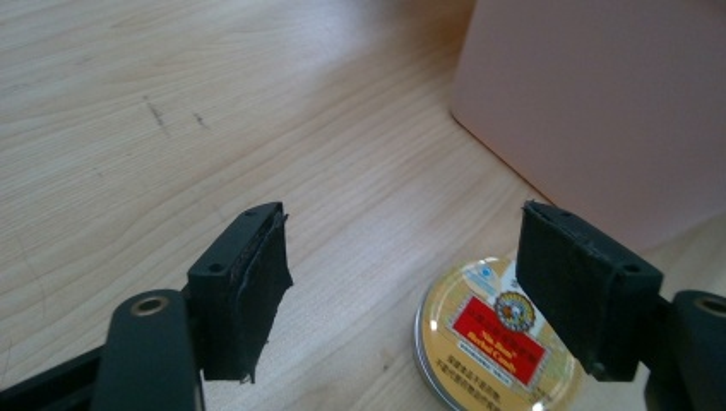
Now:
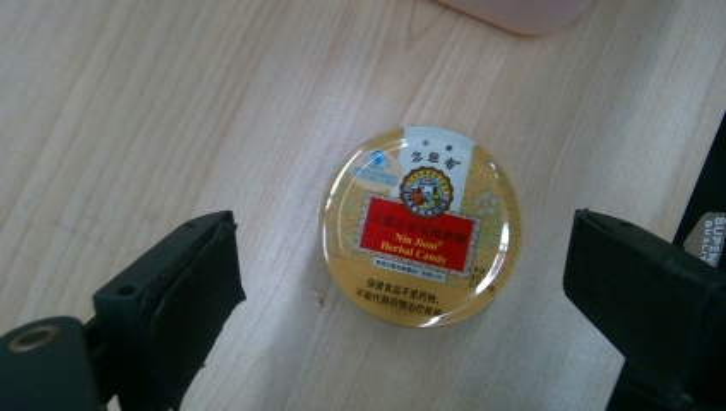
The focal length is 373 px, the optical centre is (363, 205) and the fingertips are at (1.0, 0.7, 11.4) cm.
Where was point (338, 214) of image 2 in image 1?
[443, 296]
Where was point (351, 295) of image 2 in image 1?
[432, 362]
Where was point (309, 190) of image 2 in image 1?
[415, 274]
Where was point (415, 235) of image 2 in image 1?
[497, 339]
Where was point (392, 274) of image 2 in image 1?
[470, 361]
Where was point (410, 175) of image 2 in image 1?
[506, 294]
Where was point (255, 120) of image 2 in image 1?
[393, 212]
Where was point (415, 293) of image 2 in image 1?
[483, 385]
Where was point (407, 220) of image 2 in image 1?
[494, 324]
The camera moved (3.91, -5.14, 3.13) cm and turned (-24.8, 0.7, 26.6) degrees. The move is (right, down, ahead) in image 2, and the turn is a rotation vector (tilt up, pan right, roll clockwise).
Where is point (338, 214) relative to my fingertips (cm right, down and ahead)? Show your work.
Same point in image 1: (443, 296)
Lens distortion: small
Without the rotation = (443, 296) rotated by (24.8, -0.7, -26.6) degrees = (434, 92)
Parallax in y = 92 - 214 = -122 px
Pixels from centre = 92 - 205 = -113 px
Depth = (focal length * move down - pixels from centre * move ahead) / parallax = (373 * (-5.14) - (-113) * 3.13) / (-122) = (-1917.22 - (-353.69)) / (-122) = -1563.53 / (-122) = 12.8 cm
Right of the camera = (x - centre x) * depth / focal length = (338 - 363) * 12.8 / 373 = -0.9 cm
Down from the camera = (y - centre y) * depth / focal length = (214 - 205) * 12.8 / 373 = 0.3 cm
From the fingertips = (right, down, depth) - fingertips = (-0.9, 0.3, 12.8) - (1.0, 0.7, 11.4) = (-1.9, -0.4, 1.4) cm
Would closing now pinch that exact spot? no
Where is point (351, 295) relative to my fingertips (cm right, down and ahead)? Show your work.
Same point in image 1: (432, 362)
Lens distortion: small
Without the rotation = (432, 362) rotated by (24.8, -0.7, -26.6) degrees = (447, 155)
Parallax in y = 155 - 295 = -140 px
Pixels from centre = 155 - 205 = -50 px
Depth = (focal length * move down - pixels from centre * move ahead) / parallax = (373 * (-5.14) - (-50) * 3.13) / (-140) = (-1917.22 - (-156.5)) / (-140) = -1760.72 / (-140) = 12.6 cm
Right of the camera = (x - centre x) * depth / focal length = (351 - 363) * 12.6 / 373 = -0.4 cm
Down from the camera = (y - centre y) * depth / focal length = (295 - 205) * 12.6 / 373 = 3.0 cm
From the fingertips = (right, down, depth) - fingertips = (-0.4, 3.0, 12.6) - (1.0, 0.7, 11.4) = (-1.4, 2.3, 1.2) cm
Would closing now pinch that exact spot? no
